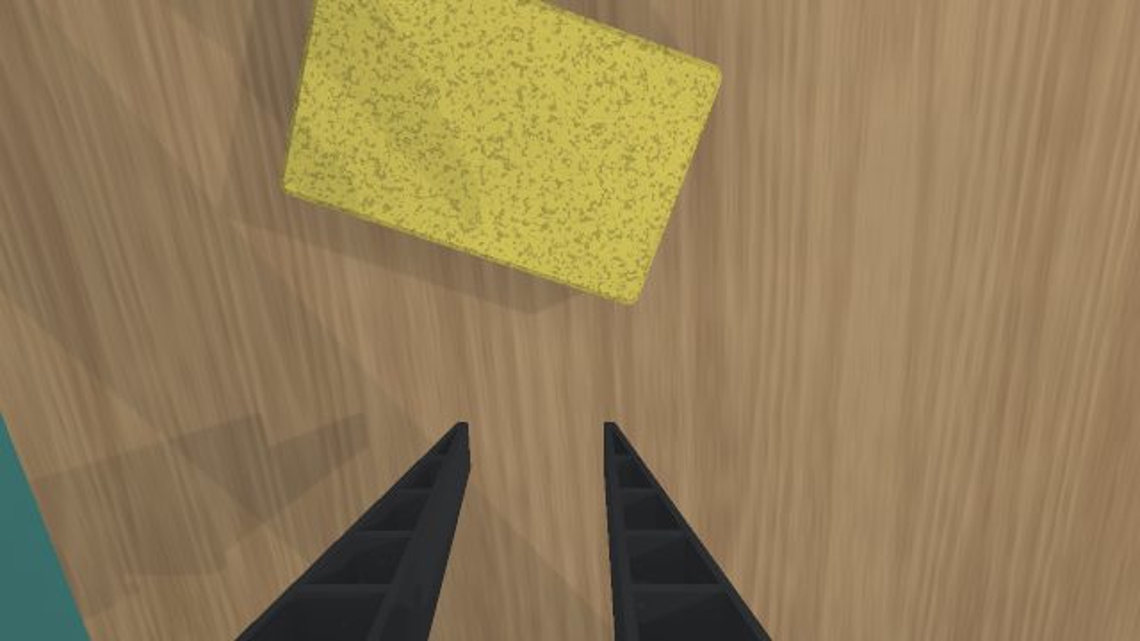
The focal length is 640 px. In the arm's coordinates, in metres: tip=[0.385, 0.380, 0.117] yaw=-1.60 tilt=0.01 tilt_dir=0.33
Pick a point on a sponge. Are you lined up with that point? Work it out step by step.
Sponge: pixel (499, 132)
Where the gripper would land: (552, 322)
Gap right in the picture ≈ -0.012 m
Gap up in the picture ≈ 0.072 m
Picture right, in the arm's axes = (cos(yaw), sin(yaw)) = (cos(-1.60), sin(-1.60)) = (-0.029, -1.000)
Picture up, in the arm's axes = (-sin(yaw), cos(yaw)) = (1.000, -0.029)
Move = gap right · picture right + gap up · picture up = -0.012 · (-0.029, -1.000) + 0.072 · (1.000, -0.029) = (0.072, 0.010) m
Goal = tip + move = (0.385, 0.380) + (0.072, 0.010) = (0.457, 0.390) m
Distance to move = √(0.072² + 0.010²) = 0.073 m
Lined up (within 0.02 m)? 0.073 ≥ 0.02, so no
